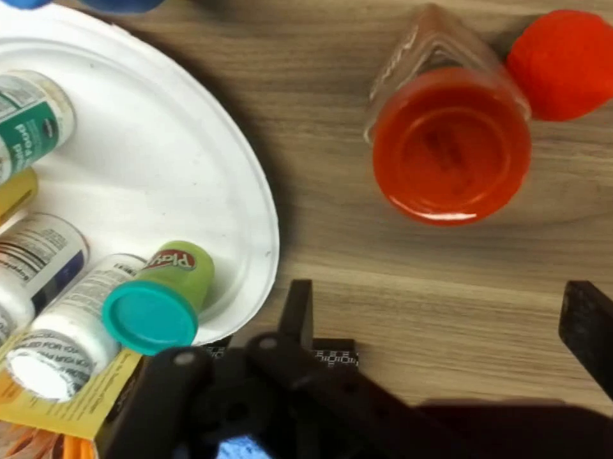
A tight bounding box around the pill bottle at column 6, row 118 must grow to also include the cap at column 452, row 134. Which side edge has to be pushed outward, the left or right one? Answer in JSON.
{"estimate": "right"}

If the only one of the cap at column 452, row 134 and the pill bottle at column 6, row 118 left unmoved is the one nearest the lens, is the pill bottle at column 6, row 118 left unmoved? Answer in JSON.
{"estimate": "no"}

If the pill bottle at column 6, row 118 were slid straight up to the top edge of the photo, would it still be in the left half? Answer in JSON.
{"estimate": "yes"}

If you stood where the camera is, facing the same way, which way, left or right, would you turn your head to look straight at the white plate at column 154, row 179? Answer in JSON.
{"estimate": "left"}

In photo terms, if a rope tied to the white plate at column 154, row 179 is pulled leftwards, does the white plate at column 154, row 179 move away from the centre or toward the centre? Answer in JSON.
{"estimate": "away from the centre"}

